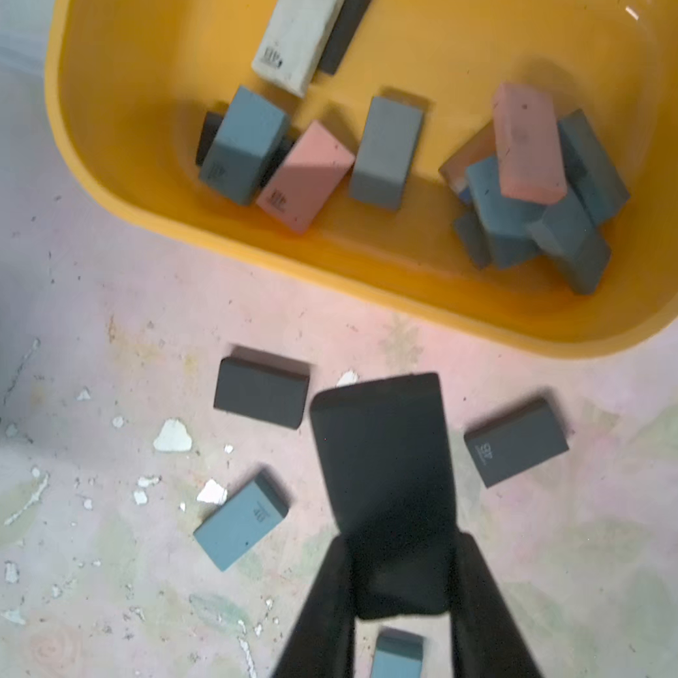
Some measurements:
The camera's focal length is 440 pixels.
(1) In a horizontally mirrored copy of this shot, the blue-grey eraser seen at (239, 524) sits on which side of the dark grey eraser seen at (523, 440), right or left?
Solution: right
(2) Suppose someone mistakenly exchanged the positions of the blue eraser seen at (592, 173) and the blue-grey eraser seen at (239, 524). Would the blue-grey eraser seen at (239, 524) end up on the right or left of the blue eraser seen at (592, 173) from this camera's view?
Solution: right
